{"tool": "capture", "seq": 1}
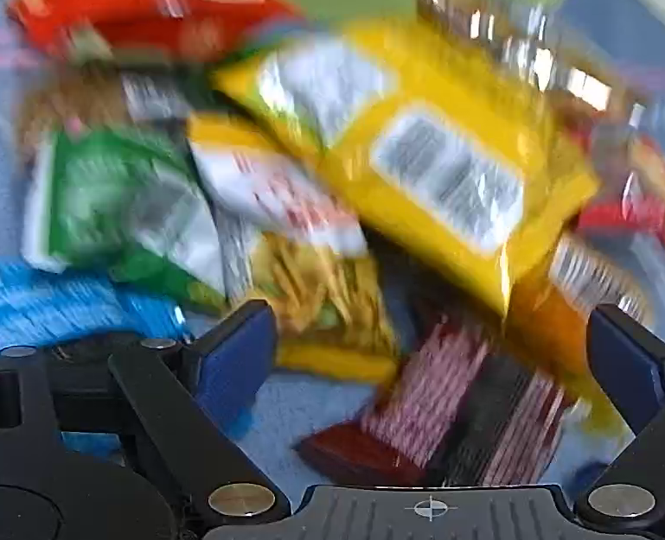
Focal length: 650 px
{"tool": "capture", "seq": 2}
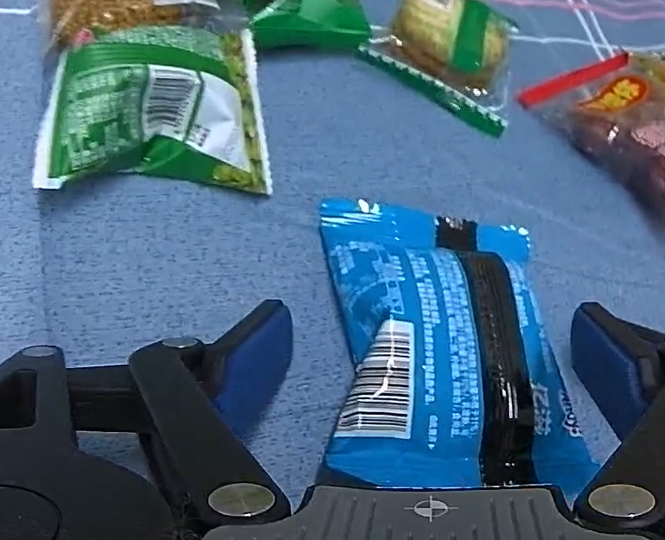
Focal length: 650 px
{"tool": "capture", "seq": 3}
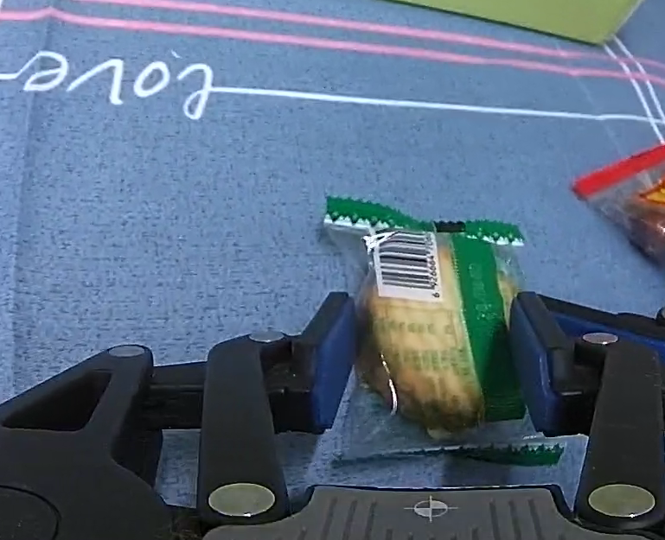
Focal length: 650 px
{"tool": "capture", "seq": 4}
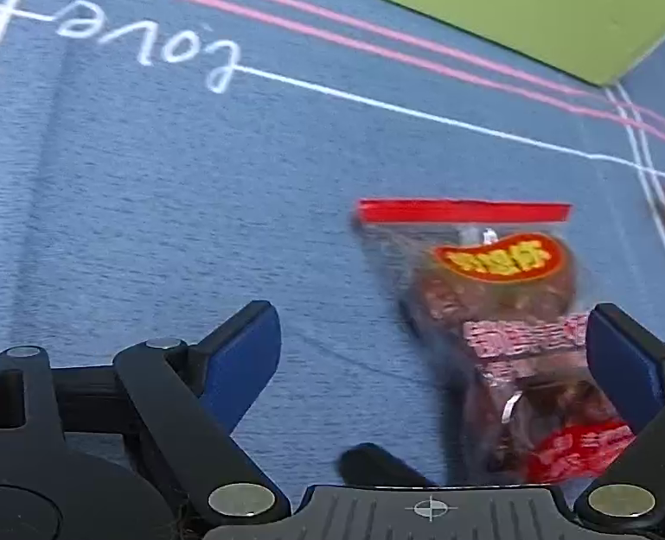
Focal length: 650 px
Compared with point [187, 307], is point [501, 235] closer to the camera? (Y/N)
N
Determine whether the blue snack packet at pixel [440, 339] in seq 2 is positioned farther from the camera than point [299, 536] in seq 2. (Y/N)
Y
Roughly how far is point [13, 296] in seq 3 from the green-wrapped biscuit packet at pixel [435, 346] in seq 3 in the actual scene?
Around 4.1 inches
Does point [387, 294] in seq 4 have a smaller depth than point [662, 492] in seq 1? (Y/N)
N
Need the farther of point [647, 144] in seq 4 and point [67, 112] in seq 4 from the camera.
Point [647, 144] in seq 4
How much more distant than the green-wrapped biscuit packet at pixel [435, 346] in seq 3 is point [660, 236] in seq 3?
Around 2.9 inches
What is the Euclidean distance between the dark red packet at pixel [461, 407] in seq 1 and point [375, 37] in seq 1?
Around 4.9 inches
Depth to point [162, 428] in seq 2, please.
Around 3.2 inches
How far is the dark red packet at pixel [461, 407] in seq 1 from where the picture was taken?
Around 7.1 inches
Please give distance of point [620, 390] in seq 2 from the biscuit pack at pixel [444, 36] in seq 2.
Around 6.9 inches
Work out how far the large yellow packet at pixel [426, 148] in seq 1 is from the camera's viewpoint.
Around 7.2 inches
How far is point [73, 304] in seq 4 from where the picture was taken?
Around 6.1 inches
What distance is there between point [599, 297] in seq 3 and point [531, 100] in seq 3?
Around 3.9 inches
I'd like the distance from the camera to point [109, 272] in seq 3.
Around 6.5 inches
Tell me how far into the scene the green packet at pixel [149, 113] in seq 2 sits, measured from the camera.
Around 6.9 inches
